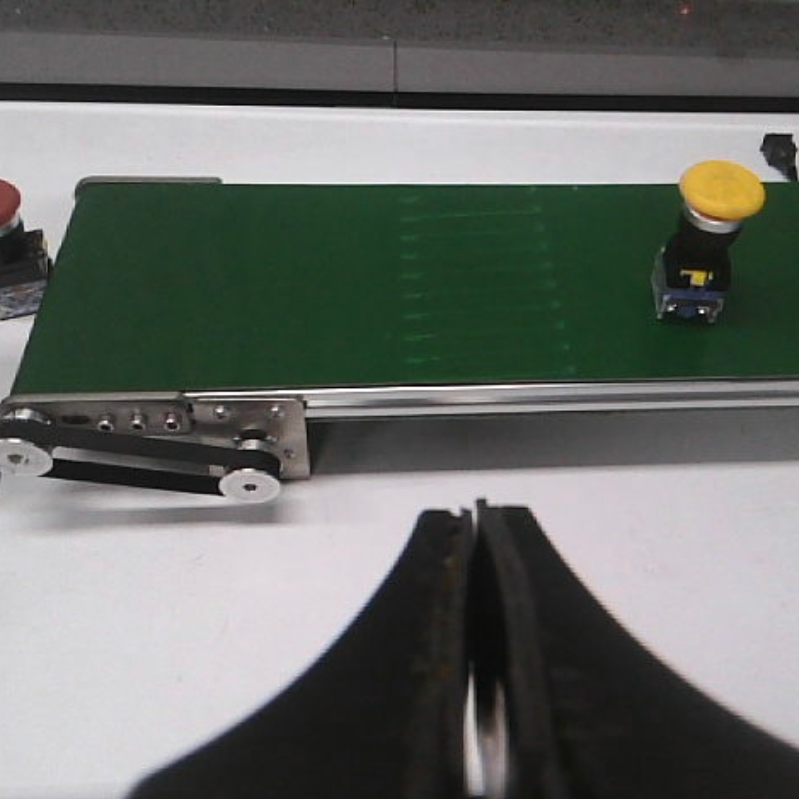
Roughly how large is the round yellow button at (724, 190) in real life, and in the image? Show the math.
Actual span ≈ 3.6 cm
Opposite edges: (682, 190), (764, 190)
Apparent span = 764 − 682 = 82 px
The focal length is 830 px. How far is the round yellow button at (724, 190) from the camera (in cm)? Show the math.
Depth = focal length × actual span / apparent span = 830 × 3.6 / 82 = 36.4 cm
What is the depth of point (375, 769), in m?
0.060
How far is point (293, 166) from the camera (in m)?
0.595
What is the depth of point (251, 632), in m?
0.378
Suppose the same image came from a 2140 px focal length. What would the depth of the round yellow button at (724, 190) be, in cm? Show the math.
Depth = focal length × actual span / apparent span = 2140 × 3.6 / 82 = 94.0 cm
